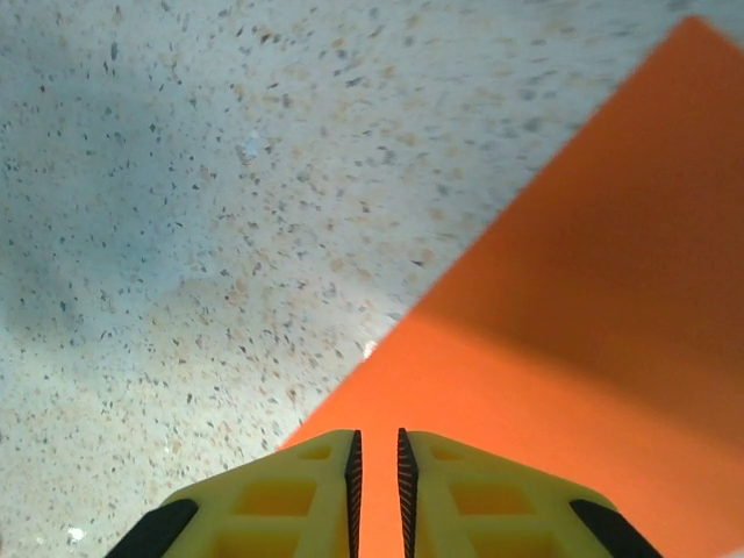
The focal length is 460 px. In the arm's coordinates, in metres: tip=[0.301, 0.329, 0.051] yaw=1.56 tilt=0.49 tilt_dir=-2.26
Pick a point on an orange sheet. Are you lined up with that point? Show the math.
Orange sheet: pixel (574, 349)
Spot straight below the gripper: (434, 382)
Offset right in the picture: about 0.036 m
Offset up in the picture: about 0.014 m
Picture right, in the arm's axes = (cos(yaw), sin(yaw)) = (cos(1.56), sin(1.56)) = (0.011, 1.000)
Picture up, in the arm's axes = (-sin(yaw), cos(yaw)) = (-1.000, 0.011)
Move = offset right * picture right + offset up * picture up = 0.036 * (0.011, 1.000) + 0.014 * (-1.000, 0.011) = (-0.014, 0.036) m
New position = tip + move = (0.301, 0.329) + (-0.014, 0.036) = (0.287, 0.365) m
Distance to move = sqrt((-0.014)^2 + 0.036^2) = 0.039 m
Lined up (within 0.02 m)? 0.039 >= 0.02, so no
